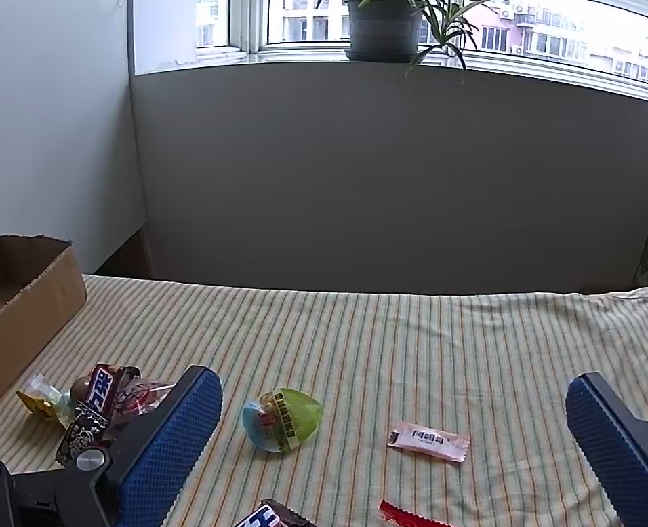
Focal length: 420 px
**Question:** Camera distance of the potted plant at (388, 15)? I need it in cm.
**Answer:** 60.8cm

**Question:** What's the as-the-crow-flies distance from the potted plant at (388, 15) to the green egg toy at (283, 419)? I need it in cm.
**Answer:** 64.0cm

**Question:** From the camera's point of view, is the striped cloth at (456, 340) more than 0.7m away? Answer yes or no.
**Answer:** no

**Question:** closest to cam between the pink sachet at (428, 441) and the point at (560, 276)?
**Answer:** the pink sachet at (428, 441)

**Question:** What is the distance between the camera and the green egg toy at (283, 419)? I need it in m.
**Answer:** 0.246m

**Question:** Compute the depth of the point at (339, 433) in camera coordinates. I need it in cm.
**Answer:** 25.4cm

